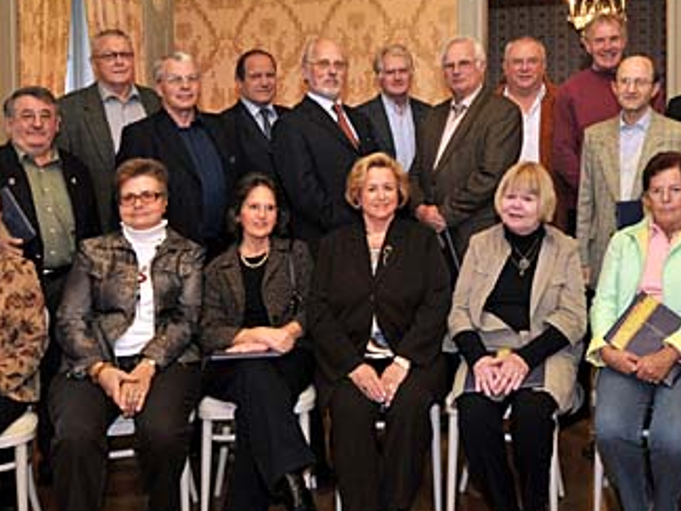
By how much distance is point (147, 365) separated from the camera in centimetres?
354

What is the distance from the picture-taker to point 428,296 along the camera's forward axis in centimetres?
369

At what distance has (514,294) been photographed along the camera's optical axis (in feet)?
11.9

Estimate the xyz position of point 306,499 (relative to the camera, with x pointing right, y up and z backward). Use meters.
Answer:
(-0.11, -0.81, -3.49)

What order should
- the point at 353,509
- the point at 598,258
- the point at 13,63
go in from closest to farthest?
the point at 353,509
the point at 598,258
the point at 13,63

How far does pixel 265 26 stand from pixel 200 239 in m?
3.82

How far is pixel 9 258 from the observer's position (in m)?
3.55

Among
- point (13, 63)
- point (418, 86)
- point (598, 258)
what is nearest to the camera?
point (598, 258)

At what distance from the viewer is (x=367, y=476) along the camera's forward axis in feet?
10.9

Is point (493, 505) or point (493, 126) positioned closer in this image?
point (493, 505)

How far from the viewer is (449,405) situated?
351cm

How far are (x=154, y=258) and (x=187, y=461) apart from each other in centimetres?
70

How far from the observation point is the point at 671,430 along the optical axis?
10.6 ft

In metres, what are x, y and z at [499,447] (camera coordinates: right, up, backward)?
(0.51, -0.62, -3.34)

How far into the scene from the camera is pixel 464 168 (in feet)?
13.9

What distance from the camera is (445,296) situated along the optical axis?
3686 mm

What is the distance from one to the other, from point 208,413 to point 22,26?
328 cm

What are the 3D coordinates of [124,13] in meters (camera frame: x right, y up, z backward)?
(-1.40, 1.58, -7.01)

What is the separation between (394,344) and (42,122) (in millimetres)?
1557

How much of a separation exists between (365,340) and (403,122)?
135 cm

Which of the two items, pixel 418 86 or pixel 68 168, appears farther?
pixel 418 86

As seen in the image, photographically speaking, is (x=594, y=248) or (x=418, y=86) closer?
(x=594, y=248)

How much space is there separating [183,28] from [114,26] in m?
1.19
